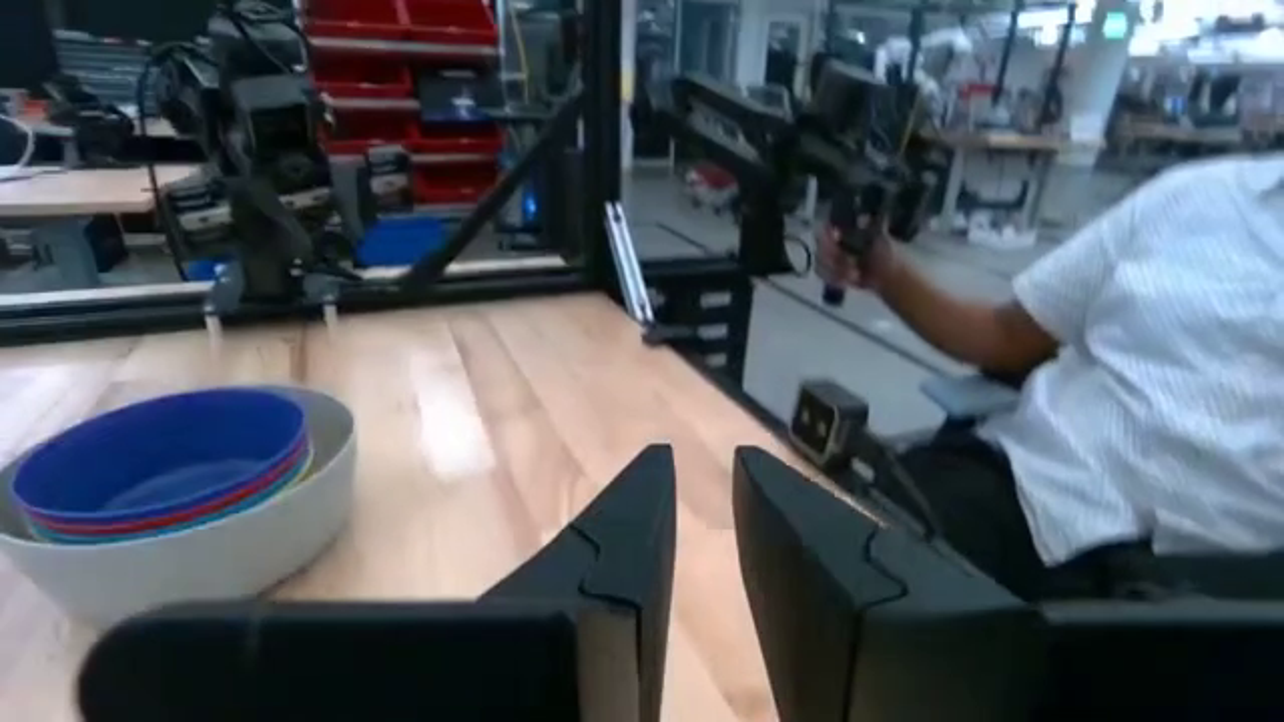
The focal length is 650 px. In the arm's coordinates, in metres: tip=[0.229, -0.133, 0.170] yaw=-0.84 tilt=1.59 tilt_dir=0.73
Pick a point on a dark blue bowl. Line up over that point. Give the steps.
Dark blue bowl: pixel (157, 458)
Where the gripper would land: below the image
Gap right in the image ≈ -0.262 m
Gap up in the image ≈ 0.208 m
Image right, in the arm's axes = (cos(yaw), sin(yaw)) = (cos(-0.84), sin(-0.84)) = (0.667, -0.745)
Image up, in the arm's axes = (-sin(yaw), cos(yaw)) = (0.745, 0.667)
Move = gap right × image right + gap up × image up = -0.262 × (0.667, -0.745) + 0.208 × (0.745, 0.667) = (-0.020, 0.334) m
Target = tip + move = (0.229, -0.133) + (-0.020, 0.334) = (0.209, 0.201) m
Length of the move = √((-0.020)² + 0.334²) = 0.335 m
Lined up before moving (within 0.02 m)? 0.335 ≥ 0.02, so no
